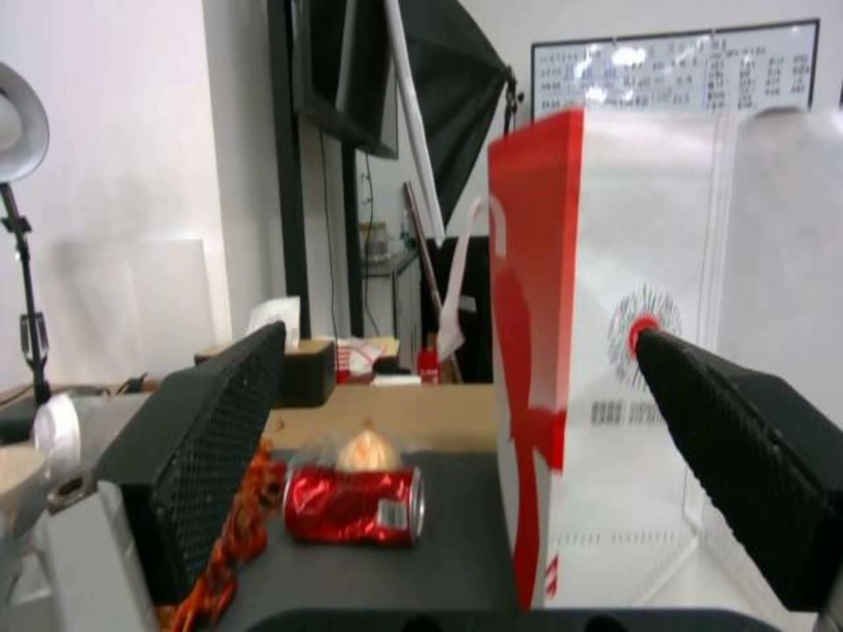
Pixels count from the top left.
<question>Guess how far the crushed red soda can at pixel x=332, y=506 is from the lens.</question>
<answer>0.435 meters</answer>
